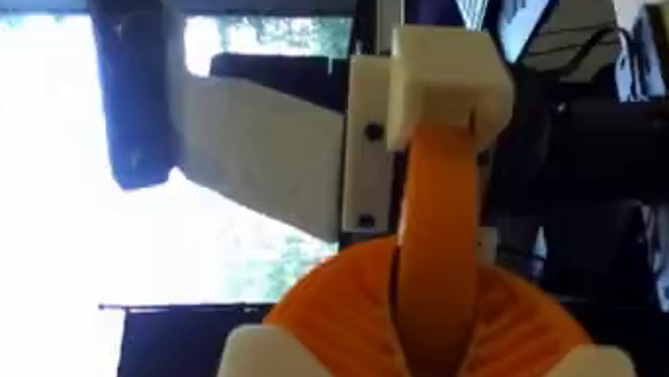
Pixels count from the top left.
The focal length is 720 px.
(1) How much farther off is the point at (44, 245) than the point at (108, 84)? Answer in m. No need to be exact. Leave out the unit.
Solution: 2.4
(2) How much farther off is the point at (57, 333) than the point at (550, 368)? Answer in m. No need to be exact. Leave out the unit.
Solution: 2.4
(3) Camera distance of the point at (69, 335)? Answer in m. No need to be exact. Leave out the unit.
Solution: 2.5
(4) how far away is the point at (188, 268) from the point at (69, 335)
Answer in m. No need to be exact. Leave out the unit.
Solution: 0.5
(5) How far does the camera sit from the point at (188, 268)? Answer in m. No need to be exact. Leave out the unit.
Solution: 2.7
(6) At what distance from the camera does the point at (77, 213) appear? Answer in m. No need to be exact. Leave out the unit.
Solution: 2.8
(7) Kindly provide the distance between the point at (550, 368) and the point at (57, 333). Answer in m. No need to be exact. Leave out the unit.
Solution: 2.6
